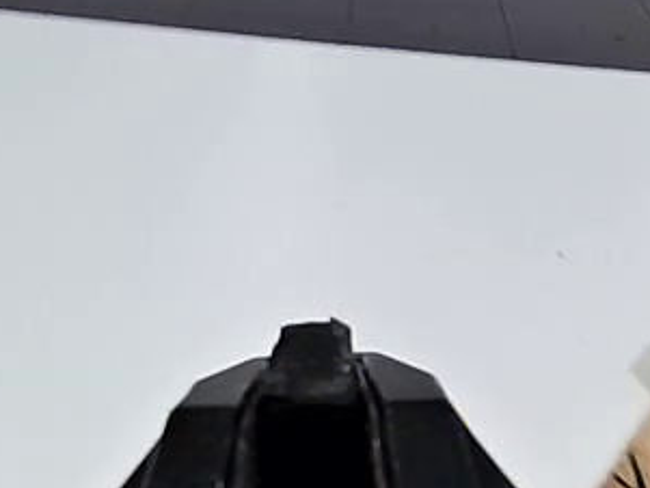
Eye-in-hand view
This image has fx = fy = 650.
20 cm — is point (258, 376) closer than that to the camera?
Yes
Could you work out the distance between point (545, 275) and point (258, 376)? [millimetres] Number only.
236
